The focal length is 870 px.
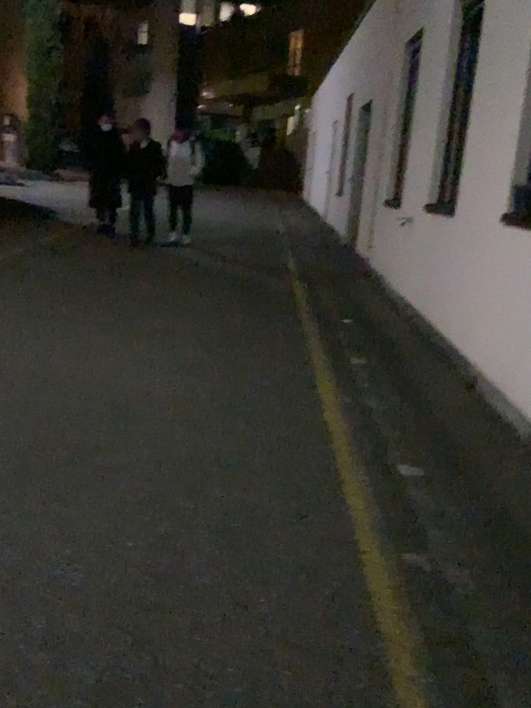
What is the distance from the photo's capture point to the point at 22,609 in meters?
2.55

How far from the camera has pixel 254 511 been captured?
346cm

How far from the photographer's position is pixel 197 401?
4805mm

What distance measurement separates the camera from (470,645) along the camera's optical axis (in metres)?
2.59

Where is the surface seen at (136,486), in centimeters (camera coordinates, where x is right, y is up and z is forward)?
(-54, -55, 358)

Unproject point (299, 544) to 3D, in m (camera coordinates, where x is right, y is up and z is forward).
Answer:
(0.13, -0.71, 3.20)

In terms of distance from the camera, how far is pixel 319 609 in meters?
2.74

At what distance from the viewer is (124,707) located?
2153 mm

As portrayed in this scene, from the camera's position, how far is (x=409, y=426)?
465 centimetres

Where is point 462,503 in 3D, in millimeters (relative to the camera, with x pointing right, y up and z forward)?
(834, -634, 3654)

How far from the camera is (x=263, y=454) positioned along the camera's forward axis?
4.11 meters

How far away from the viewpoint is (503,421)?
4.77 meters
